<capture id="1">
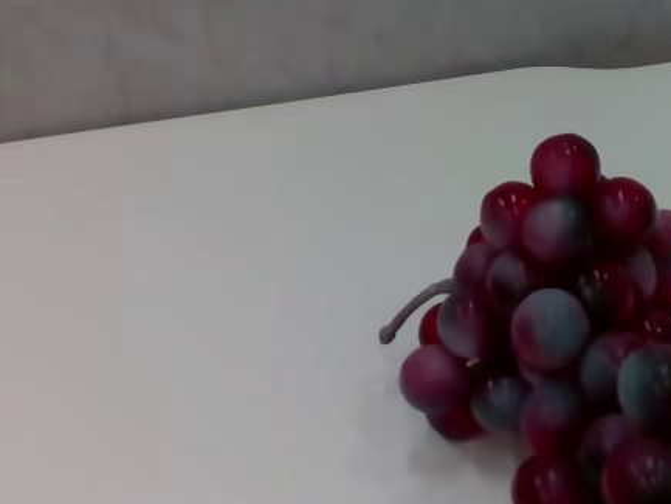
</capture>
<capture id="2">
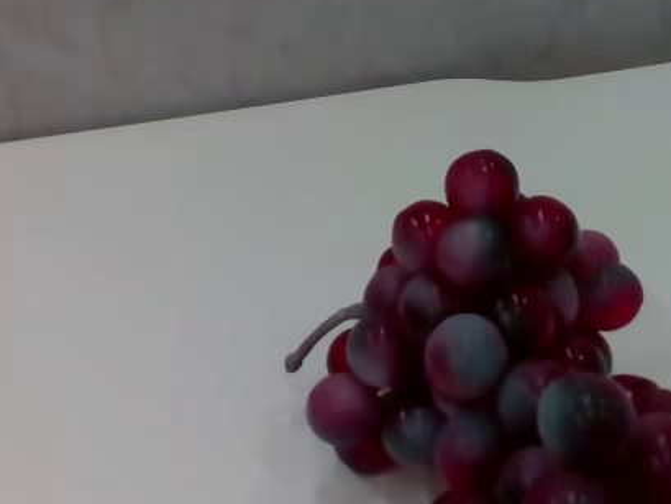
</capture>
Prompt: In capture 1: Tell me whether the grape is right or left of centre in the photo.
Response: Right

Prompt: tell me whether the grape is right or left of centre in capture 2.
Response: Right

